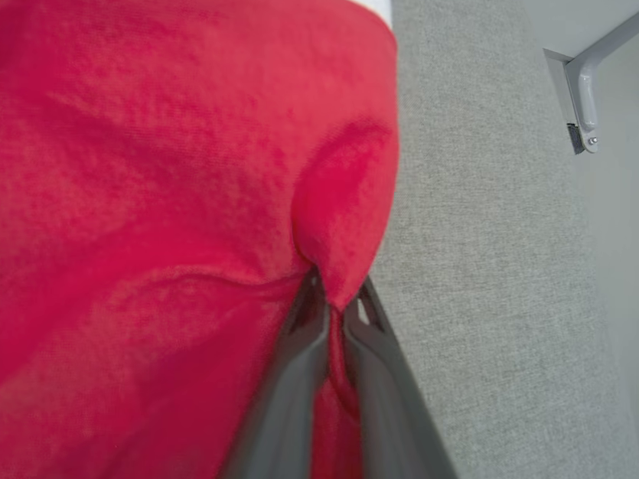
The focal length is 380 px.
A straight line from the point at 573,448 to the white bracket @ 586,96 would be 80 cm long.
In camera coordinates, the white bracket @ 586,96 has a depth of 75 cm.
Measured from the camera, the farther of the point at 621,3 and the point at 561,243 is the point at 621,3.
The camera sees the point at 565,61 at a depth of 77 cm.
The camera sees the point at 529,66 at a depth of 23 cm.
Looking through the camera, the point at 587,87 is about 74 cm away.
